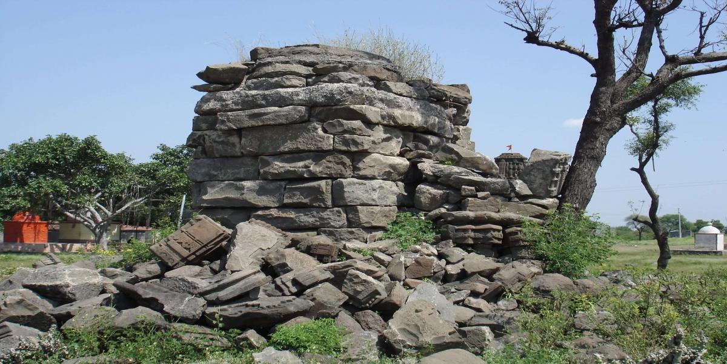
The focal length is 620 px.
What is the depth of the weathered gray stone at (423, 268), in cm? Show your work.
Edge pixels: (405, 270), (434, 270)
Real span ≈ 32.1 cm
Apparent span = 434 - 405 = 29 px
Depth = focal length · real span / apparent span = 620 · 32.1 / 29 = 686.3 cm
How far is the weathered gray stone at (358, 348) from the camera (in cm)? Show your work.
Edge pixels: (343, 346), (379, 346)
Real span ≈ 30.1 cm
Apparent span = 379 - 343 = 36 px
Depth = focal length · real span / apparent span = 620 · 30.1 / 36 = 518.4 cm
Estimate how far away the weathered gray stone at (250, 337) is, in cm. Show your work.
Edge pixels: (236, 336), (267, 344)
Real span ≈ 26.8 cm
Apparent span = √((267 - 236)² + (344 - 336)²) = 32 px
Depth = focal length · real span / apparent span = 620 · 26.8 / 32 = 519.2 cm
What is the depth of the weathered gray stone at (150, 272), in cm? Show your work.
Edge pixels: (132, 273), (165, 266)
Real span ≈ 35.6 cm
Apparent span = √((165 - 132)² + (273 - 266)²) = 34 px
Depth = focal length · real span / apparent span = 620 · 35.6 / 34 = 649.2 cm
